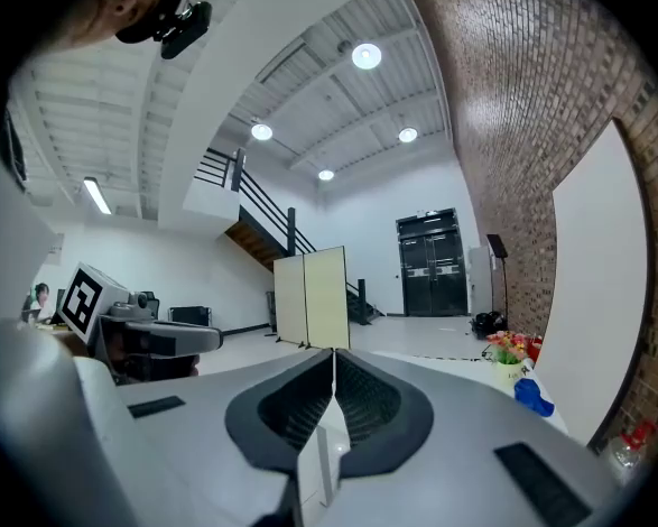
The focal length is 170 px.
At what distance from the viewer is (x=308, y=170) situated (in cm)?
661.8

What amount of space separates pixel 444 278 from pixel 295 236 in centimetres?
457.5

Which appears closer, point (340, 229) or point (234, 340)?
point (234, 340)

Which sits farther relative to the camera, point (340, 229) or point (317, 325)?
point (340, 229)

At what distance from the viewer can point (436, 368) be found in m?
0.61

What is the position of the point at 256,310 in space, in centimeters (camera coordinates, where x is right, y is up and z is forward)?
(-207.4, -131.1, 449.0)

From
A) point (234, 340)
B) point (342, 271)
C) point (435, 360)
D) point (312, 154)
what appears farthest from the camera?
point (312, 154)

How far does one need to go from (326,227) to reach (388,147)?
3992mm

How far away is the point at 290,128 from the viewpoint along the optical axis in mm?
4425

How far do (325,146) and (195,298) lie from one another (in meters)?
5.83

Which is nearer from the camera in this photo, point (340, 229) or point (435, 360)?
point (435, 360)

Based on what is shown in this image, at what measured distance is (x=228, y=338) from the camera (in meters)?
3.56

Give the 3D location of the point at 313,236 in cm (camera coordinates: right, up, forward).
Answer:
(-60.7, 106.2, 643.8)

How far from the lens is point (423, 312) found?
15.738 feet

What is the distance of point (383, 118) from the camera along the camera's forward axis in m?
3.90

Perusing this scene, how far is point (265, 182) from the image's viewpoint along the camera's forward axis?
4985mm

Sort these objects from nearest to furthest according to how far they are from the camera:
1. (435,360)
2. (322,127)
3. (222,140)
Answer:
(435,360) < (222,140) < (322,127)

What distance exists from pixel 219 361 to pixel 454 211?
22.633 ft

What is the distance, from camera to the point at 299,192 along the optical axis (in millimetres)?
6258

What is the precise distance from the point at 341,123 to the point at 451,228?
472.2cm

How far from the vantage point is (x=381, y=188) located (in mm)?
5811

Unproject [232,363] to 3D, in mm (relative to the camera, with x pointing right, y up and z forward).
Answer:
(-1564, -1600, 2265)

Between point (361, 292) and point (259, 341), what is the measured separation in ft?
9.56
